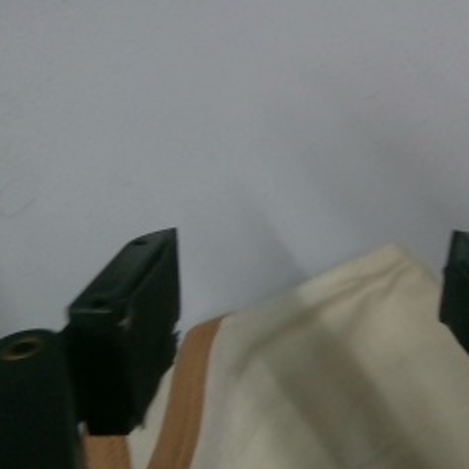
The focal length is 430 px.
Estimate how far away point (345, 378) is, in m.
0.135
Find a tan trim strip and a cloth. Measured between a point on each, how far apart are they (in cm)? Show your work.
Tan trim strip: pixel (181, 430), depth: about 13.6 cm
Cloth: pixel (319, 382), depth: about 13.6 cm
Gap in the image plane: about 4.6 cm
Depth gap = 13.6 - 13.6 = 0.0 cm
Straight-line distance = sqrt(gap in the image plane^2 + depth gap^2) = sqrt(4.6^2 + 0.0^2) = 4.6 cm
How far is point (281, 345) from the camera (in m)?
0.143
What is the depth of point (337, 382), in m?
0.135
